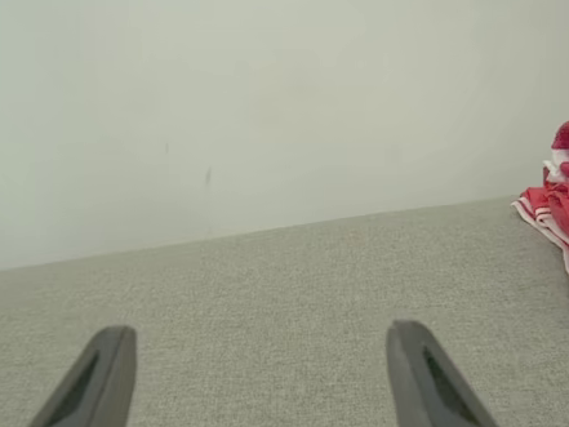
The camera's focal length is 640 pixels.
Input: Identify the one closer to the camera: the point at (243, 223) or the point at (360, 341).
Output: the point at (360, 341)
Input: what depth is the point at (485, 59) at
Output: 60.3cm
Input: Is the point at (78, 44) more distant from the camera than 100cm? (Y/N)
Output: N
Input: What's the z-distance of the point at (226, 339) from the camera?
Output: 33.4cm
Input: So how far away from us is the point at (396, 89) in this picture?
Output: 61.6cm
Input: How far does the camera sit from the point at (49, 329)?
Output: 37.9cm
